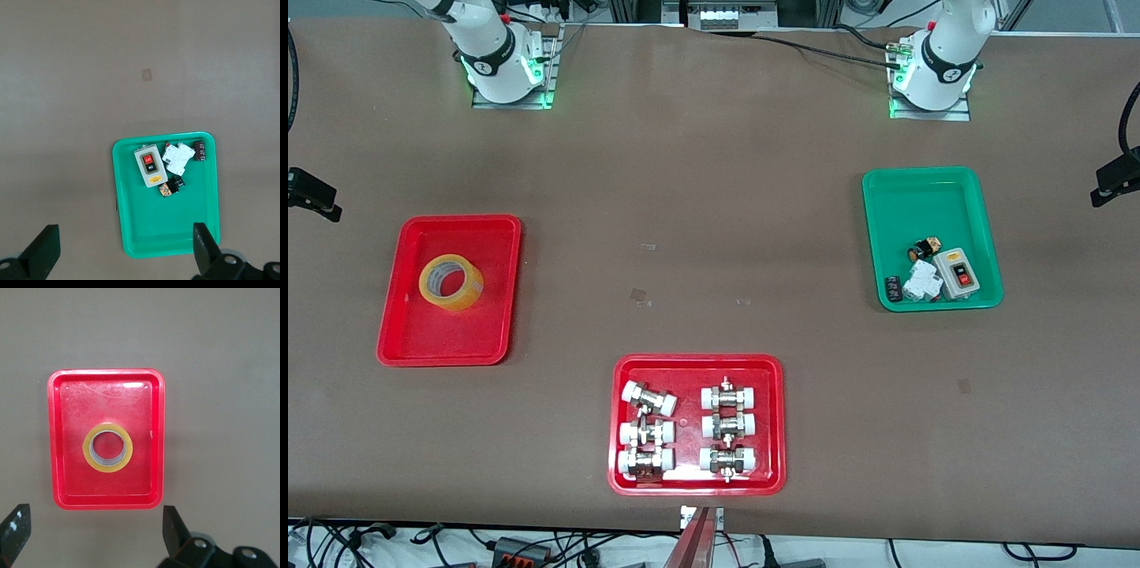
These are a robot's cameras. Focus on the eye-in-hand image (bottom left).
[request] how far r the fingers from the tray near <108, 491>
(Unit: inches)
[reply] 16.5 in.
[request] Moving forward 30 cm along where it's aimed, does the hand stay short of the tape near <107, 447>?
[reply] Yep.
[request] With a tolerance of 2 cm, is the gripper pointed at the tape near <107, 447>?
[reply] Nope.
